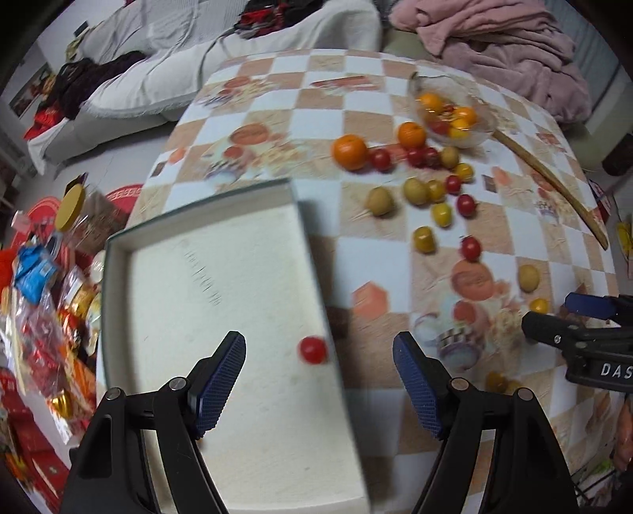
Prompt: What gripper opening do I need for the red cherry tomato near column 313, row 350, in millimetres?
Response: approximately 20mm

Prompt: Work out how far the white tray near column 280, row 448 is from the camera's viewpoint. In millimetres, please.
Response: approximately 156mm

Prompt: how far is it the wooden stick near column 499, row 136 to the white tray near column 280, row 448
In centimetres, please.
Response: approximately 47.0cm

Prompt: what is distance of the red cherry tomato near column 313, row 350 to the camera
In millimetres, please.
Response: approximately 168mm

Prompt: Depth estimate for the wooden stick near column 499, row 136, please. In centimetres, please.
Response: approximately 25.1cm

